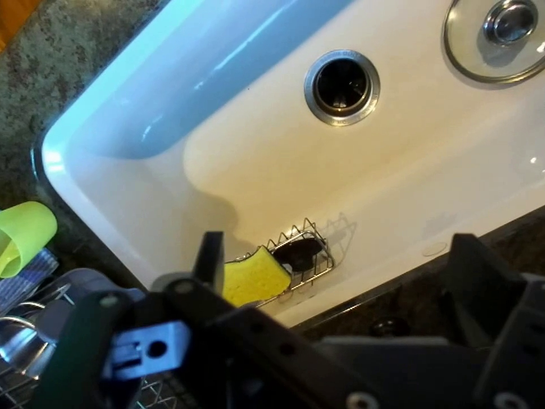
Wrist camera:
closer to camera (the spot at <147, 214> vs the spot at <526, 32>)	the spot at <526, 32>
Euclidean distance the spot at <526, 32> to the yellow sponge at <253, 278>	48.7cm
viewer distance to the spot at <273, 204>	73.3cm
the spot at <315, 112> behind the spot at <4, 186> (depth)	12.4cm
nearer the camera, the yellow sponge at <253, 278> or the spot at <357, 186>	the yellow sponge at <253, 278>
straight-line distance the spot at <147, 214> to the spot at <304, 96>	31.0cm
distance camera to the spot at <304, 96>	65.9cm
Euclidean distance the spot at <273, 204> to the spot at <315, 112>	17.5cm
